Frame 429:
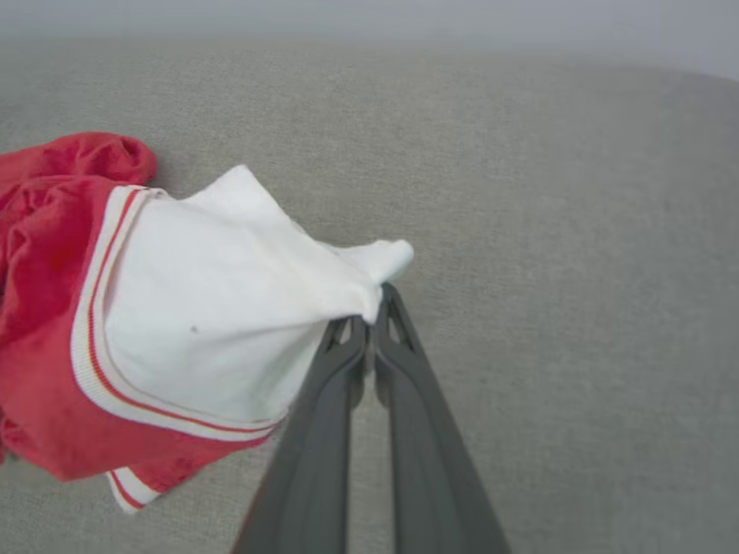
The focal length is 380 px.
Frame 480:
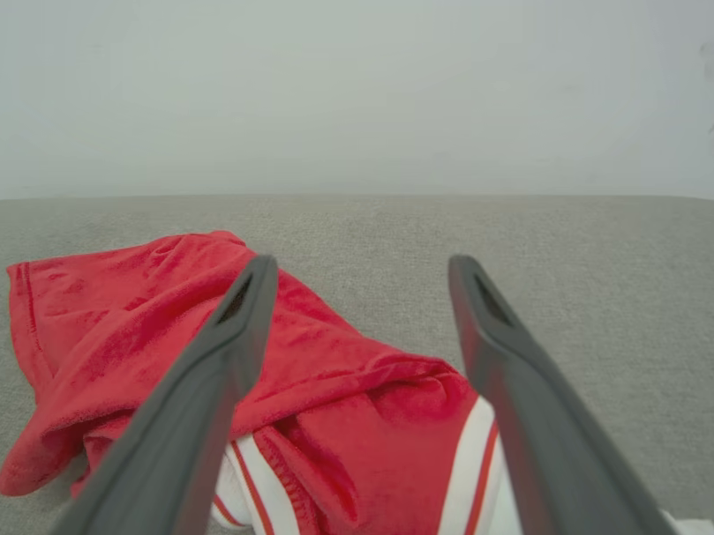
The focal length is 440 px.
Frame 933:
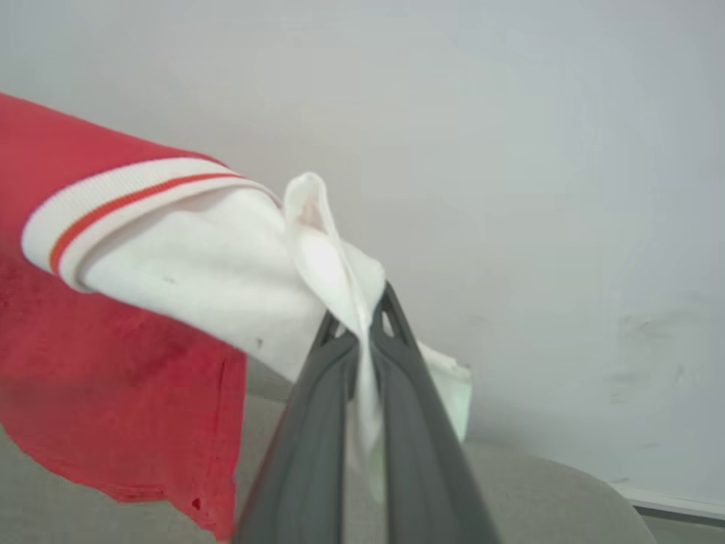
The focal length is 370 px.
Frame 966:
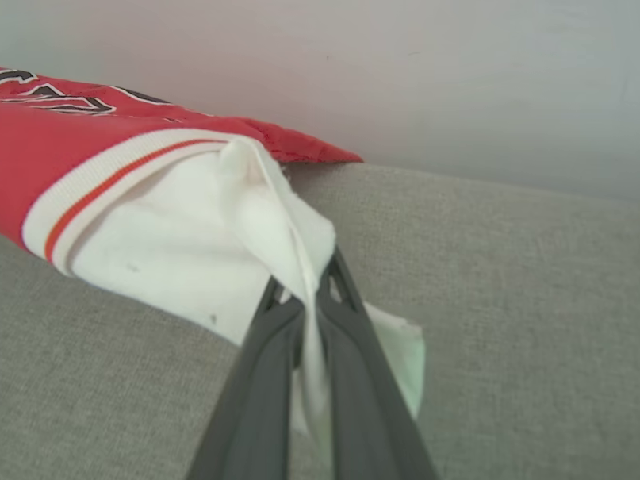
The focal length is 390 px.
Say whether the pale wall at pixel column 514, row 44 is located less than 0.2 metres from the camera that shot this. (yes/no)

no

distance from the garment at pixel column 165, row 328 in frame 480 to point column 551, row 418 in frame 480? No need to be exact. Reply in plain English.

About 0.23 metres.

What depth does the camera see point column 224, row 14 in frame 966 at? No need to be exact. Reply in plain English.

Approximately 0.30 metres.

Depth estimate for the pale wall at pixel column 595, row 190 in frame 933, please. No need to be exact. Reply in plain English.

Approximately 0.37 metres.

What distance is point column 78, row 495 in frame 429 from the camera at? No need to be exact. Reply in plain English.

Close to 0.20 metres.

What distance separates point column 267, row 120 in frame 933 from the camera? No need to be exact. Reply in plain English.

Approximately 0.36 metres.

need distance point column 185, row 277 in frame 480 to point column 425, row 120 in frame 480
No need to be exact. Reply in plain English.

0.41 metres or so.

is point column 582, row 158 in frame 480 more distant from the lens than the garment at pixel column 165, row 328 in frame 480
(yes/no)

yes

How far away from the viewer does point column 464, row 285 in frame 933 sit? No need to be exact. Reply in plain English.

Approximately 0.46 metres.

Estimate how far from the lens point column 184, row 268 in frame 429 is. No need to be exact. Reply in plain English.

Somewhere near 0.12 metres.

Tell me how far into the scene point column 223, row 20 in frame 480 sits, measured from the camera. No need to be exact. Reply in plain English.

The camera is 0.55 metres from point column 223, row 20 in frame 480.

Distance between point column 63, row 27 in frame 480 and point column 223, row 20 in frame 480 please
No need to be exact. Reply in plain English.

It's about 0.25 metres.

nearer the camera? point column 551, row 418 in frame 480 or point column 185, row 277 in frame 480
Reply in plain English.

I'd say point column 551, row 418 in frame 480.

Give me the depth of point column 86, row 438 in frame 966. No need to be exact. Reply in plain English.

Approximately 0.17 metres.

